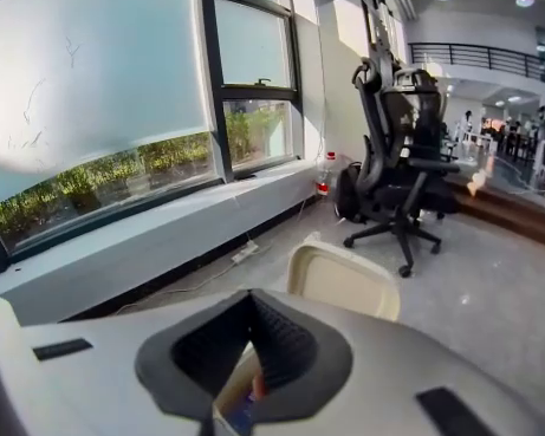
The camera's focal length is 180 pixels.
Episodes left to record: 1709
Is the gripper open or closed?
The gripper looks open, with a gap between its fingers.
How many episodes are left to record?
There are 1709 episodes left to record.
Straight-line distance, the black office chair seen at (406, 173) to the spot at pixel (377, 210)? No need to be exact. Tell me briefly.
Just about 467 mm.
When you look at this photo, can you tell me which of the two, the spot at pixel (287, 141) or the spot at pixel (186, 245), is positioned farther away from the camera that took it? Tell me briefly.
The spot at pixel (287, 141).
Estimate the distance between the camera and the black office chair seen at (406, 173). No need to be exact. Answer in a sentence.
That's 868 mm.
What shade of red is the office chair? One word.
Black
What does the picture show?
A gripper is seen above a cream-colored container in a room with large windows, office seating and a bottle with a red label.
